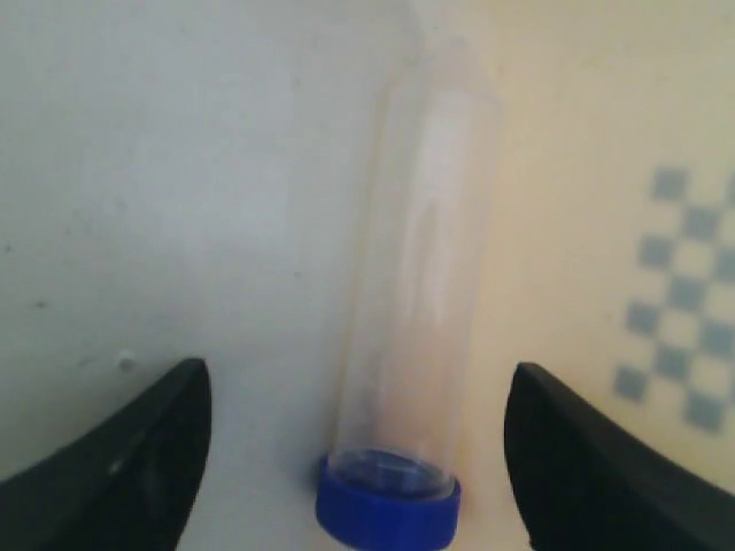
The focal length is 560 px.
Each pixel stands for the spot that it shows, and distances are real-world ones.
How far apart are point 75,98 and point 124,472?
0.066 metres

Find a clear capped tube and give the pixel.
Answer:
(425, 264)

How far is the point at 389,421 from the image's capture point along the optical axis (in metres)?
0.137

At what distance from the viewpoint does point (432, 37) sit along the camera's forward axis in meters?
0.132

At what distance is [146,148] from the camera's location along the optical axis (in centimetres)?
11.0

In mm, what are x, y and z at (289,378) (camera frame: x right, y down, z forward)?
(-18, 29, 130)

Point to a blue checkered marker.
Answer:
(677, 297)

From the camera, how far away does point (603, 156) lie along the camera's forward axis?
15.0 cm

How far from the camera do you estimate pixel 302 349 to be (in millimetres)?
131

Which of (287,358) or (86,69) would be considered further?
(287,358)

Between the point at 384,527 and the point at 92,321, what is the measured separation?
0.070 m

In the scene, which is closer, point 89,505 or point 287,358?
point 89,505

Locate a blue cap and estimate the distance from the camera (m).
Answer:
[389,512], 0.114 m

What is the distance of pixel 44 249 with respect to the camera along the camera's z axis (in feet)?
0.343

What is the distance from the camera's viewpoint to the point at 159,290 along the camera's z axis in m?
0.115

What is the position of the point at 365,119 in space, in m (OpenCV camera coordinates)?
(0.000, -0.030, 0.129)

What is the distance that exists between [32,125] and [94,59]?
0.016 meters

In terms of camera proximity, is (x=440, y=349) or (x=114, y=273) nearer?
(x=114, y=273)

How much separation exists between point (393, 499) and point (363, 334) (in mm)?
37

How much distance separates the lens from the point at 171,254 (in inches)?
4.52
